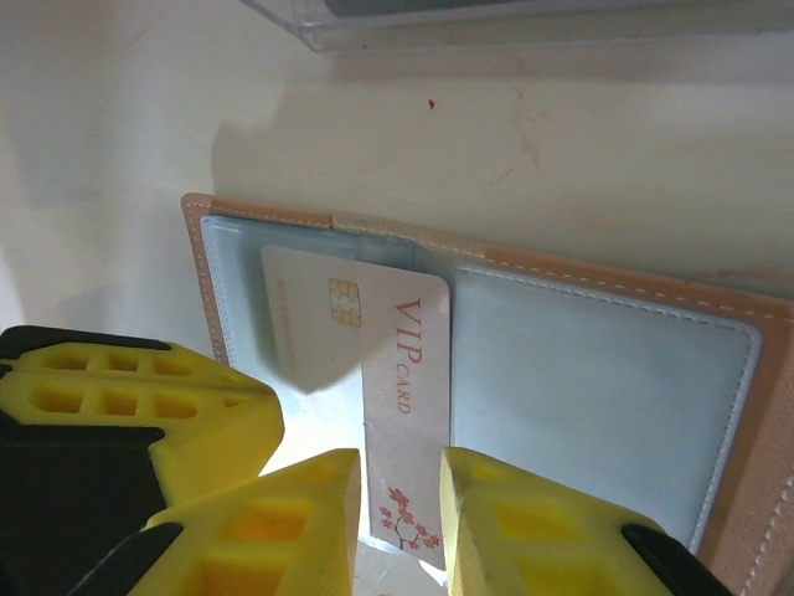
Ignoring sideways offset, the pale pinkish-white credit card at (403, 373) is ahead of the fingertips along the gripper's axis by 3 centimetres.
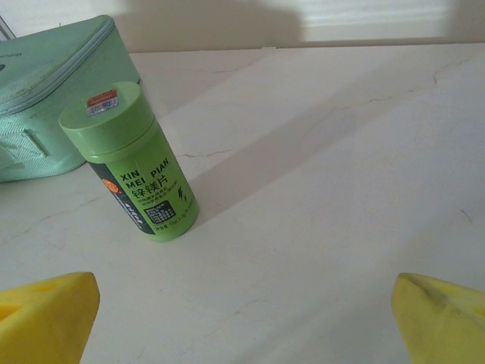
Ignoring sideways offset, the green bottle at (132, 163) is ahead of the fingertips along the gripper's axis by 9 centimetres.
